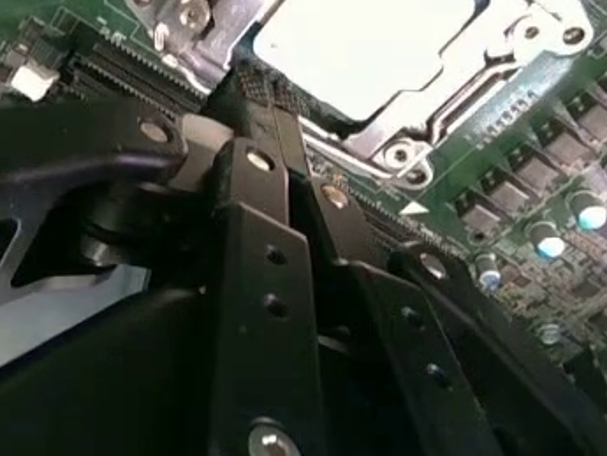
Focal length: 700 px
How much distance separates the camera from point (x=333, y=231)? 4.5 in
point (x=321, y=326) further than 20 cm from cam no
